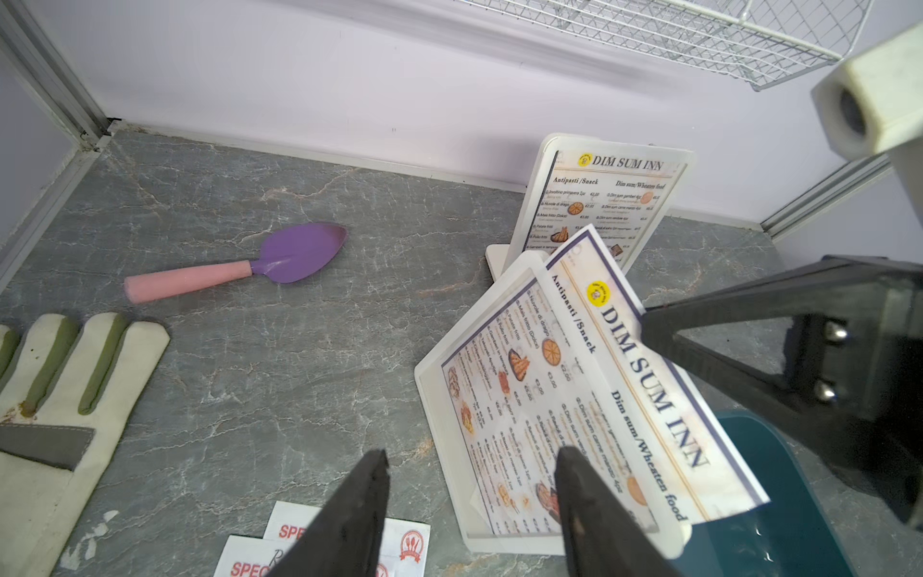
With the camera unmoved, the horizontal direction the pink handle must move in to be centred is right.
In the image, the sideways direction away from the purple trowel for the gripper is right.
